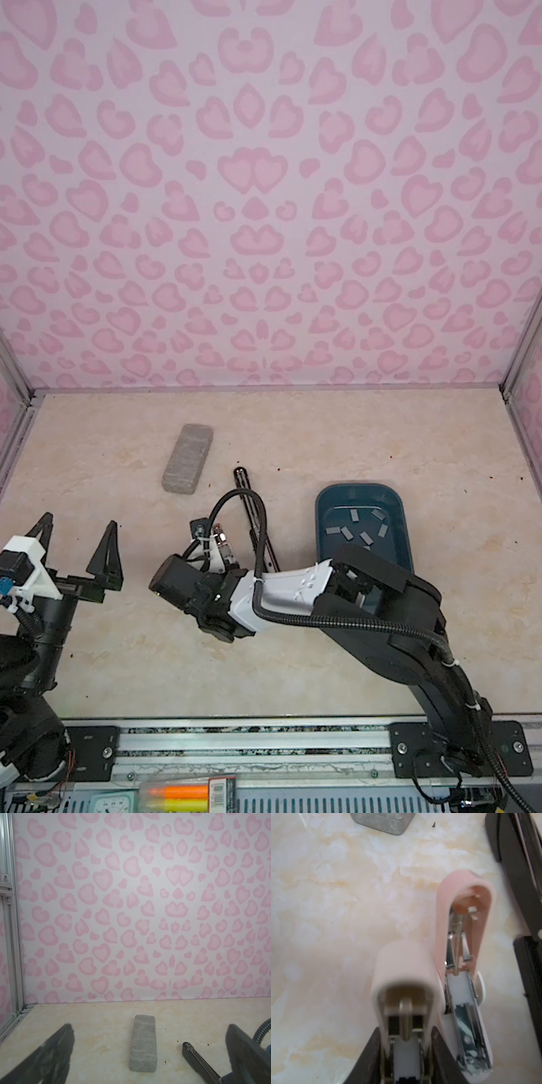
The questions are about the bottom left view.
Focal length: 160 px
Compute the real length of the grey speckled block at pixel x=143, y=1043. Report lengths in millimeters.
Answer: It measures roughly 151 mm.
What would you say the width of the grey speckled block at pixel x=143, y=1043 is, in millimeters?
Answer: 65 mm or so.
